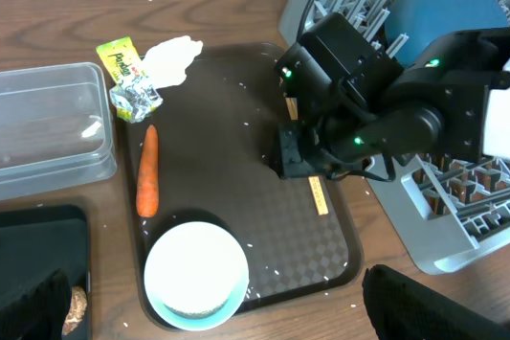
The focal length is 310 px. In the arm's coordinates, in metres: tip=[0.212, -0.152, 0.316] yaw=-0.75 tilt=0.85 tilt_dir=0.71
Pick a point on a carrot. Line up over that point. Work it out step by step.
Carrot: at (148, 197)
Going straight down, the gripper lands at: (184, 294)
Gap right in the picture ≈ -0.053 m
Gap up in the picture ≈ 0.117 m
Picture right, in the arm's axes = (cos(yaw), sin(yaw)) = (cos(-0.75), sin(-0.75)) = (0.732, -0.682)
Picture up, in the arm's axes = (-sin(yaw), cos(yaw)) = (0.682, 0.732)
Move = gap right × picture right + gap up × picture up = -0.053 × (0.732, -0.682) + 0.117 × (0.682, 0.732) = (0.041, 0.122) m
Target = tip + move = (0.212, -0.152) + (0.041, 0.122) = (0.253, -0.030) m
Length of the move = √(0.041² + 0.122²) = 0.129 m
Lined up to begin with (within 0.02 m)? 0.129 ≥ 0.02, so no
